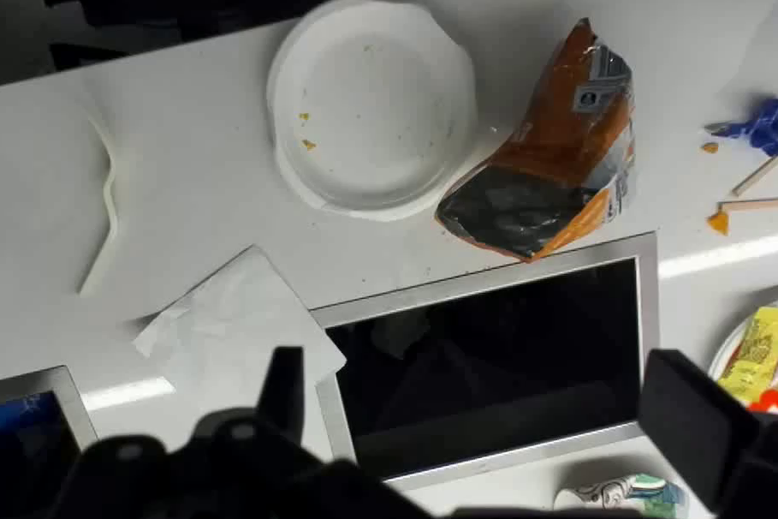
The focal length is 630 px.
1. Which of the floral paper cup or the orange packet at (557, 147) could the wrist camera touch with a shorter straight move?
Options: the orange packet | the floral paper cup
the orange packet
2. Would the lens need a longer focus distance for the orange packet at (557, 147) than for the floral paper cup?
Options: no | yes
no
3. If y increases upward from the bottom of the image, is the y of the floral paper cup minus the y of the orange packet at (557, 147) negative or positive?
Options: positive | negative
negative
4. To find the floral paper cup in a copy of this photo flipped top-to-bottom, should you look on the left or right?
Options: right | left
right
